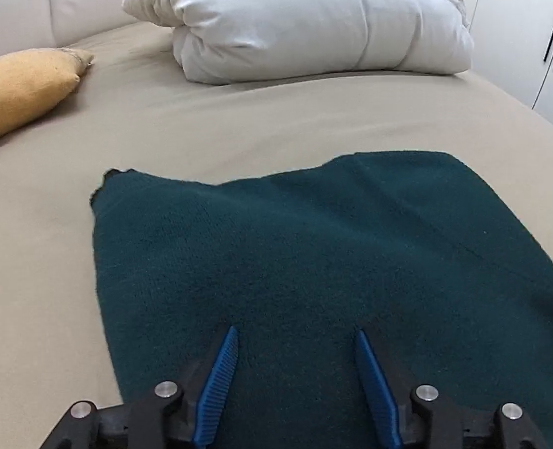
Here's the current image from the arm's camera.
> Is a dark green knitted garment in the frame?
Yep.
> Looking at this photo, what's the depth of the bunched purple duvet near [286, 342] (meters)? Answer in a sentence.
The camera can't see the bunched purple duvet from here.
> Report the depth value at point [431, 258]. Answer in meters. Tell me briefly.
0.162 m, roughly.
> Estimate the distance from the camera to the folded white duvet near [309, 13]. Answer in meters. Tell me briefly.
About 0.297 m.
